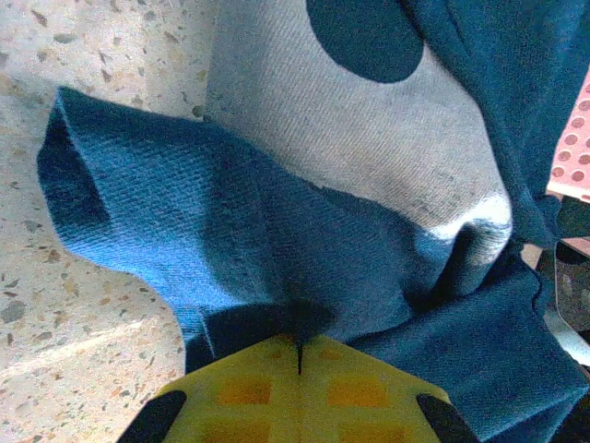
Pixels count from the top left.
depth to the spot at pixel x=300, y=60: 2.8 inches
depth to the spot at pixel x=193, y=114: 3.6 inches
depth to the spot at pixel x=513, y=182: 3.9 inches
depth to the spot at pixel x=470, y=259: 4.2 inches
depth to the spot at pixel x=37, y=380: 3.4 inches
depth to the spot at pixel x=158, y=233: 2.7 inches
